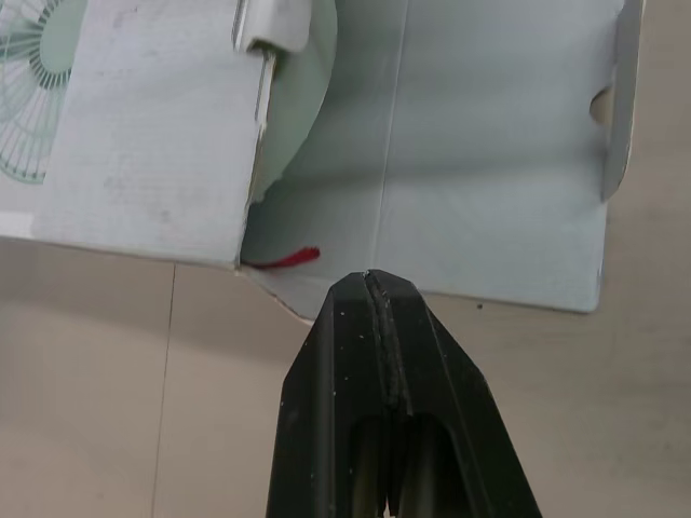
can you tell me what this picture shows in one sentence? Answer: a black gripper points at an open white cardboard box with a pale green item partly inside and a bit of red sticking out, all on a beige surface.
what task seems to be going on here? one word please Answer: unpacking
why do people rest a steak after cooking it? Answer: so it keeps its juices
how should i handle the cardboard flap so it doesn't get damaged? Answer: gently, without bending or tearing it
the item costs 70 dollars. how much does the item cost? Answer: it costs 70 dollars.
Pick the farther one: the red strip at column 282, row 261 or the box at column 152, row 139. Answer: The red strip
